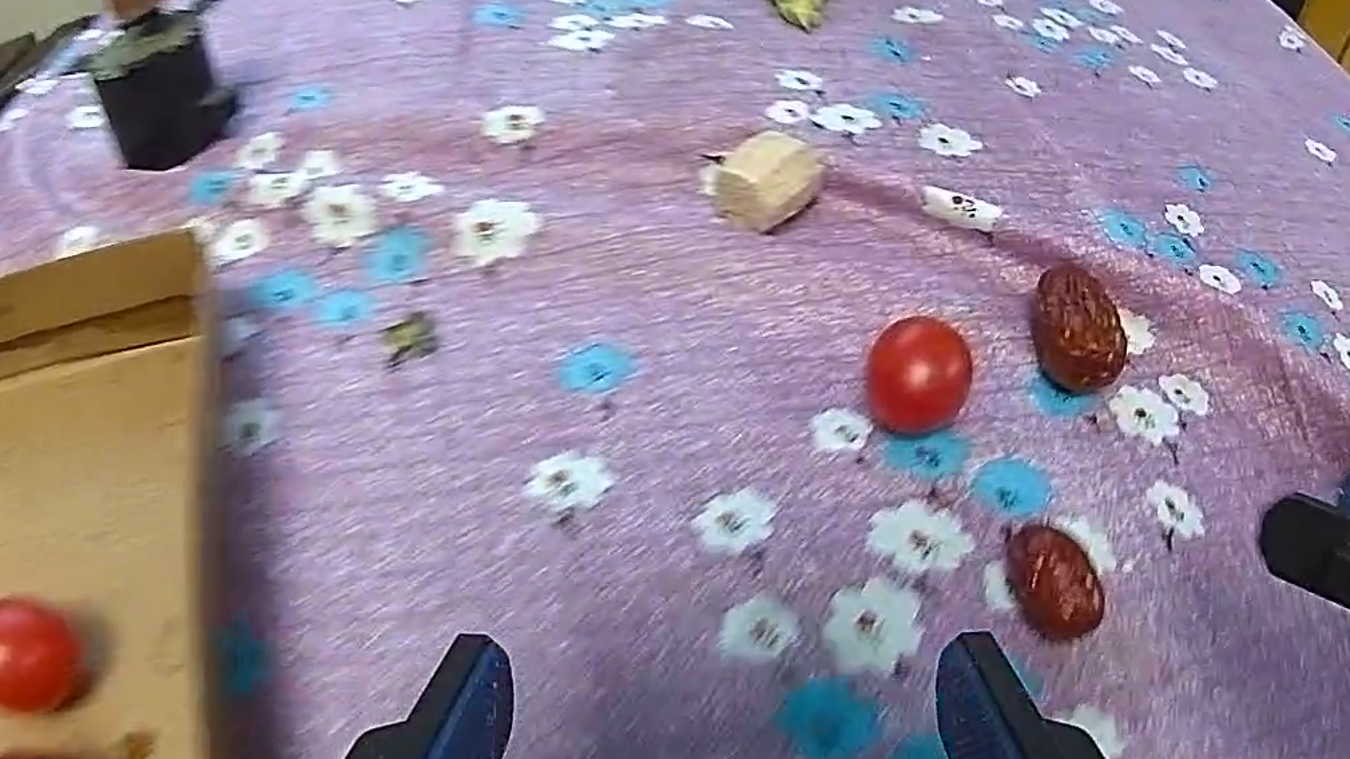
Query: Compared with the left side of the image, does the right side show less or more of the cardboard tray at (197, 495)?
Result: less
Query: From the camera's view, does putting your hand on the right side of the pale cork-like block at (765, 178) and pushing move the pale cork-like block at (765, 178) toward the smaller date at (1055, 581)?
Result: no
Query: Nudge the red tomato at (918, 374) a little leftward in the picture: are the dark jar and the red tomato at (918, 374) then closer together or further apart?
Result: closer together
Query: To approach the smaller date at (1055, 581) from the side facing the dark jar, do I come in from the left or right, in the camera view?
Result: left
